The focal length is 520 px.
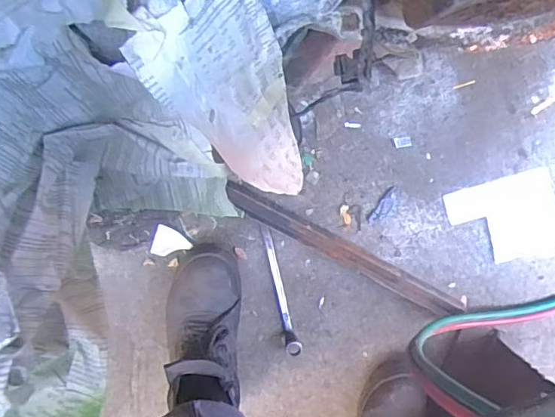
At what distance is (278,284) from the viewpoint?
881mm

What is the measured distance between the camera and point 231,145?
377 millimetres

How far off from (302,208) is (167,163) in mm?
491

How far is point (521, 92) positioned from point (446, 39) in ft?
1.820

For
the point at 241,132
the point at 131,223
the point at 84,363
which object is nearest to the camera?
the point at 241,132

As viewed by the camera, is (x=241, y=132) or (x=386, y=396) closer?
(x=241, y=132)

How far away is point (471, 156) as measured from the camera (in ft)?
2.902

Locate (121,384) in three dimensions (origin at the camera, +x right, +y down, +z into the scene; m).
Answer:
(-0.260, 0.293, 0.879)

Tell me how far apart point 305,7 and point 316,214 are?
0.537m

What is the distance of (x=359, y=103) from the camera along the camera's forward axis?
86.1 centimetres

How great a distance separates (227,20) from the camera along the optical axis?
320mm

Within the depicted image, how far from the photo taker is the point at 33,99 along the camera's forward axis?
0.372m

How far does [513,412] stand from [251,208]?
556 mm

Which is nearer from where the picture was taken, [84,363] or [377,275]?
[84,363]

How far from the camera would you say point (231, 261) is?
827 mm

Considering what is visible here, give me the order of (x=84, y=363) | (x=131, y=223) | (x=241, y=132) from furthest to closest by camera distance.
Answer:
(x=131, y=223), (x=84, y=363), (x=241, y=132)

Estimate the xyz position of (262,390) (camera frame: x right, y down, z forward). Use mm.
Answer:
(-25, 313, 901)

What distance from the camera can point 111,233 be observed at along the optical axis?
33.18 inches

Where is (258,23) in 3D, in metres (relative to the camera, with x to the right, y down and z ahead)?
(-0.013, -0.121, 0.341)

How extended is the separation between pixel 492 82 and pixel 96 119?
2.301ft

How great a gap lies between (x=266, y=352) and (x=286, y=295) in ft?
0.347

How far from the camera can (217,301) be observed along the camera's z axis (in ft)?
2.619
